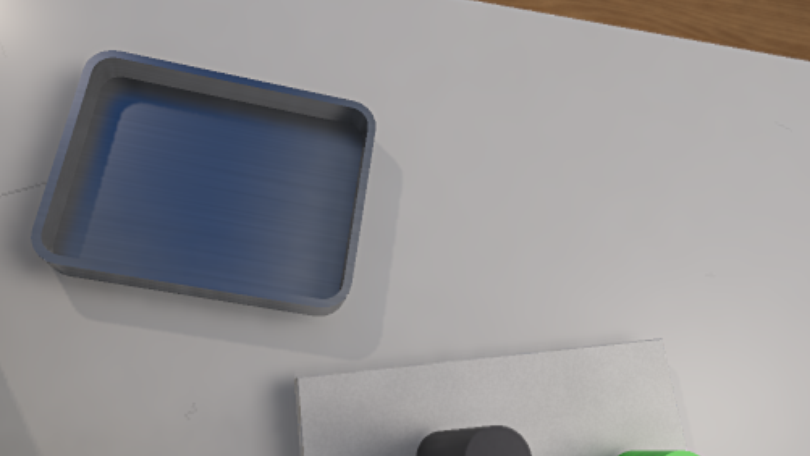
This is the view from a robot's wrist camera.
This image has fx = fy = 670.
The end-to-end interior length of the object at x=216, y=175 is 3 inches.
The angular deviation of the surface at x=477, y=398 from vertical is 90°.
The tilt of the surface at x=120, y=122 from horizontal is 0°.
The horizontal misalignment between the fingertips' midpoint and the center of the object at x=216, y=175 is 4 inches.
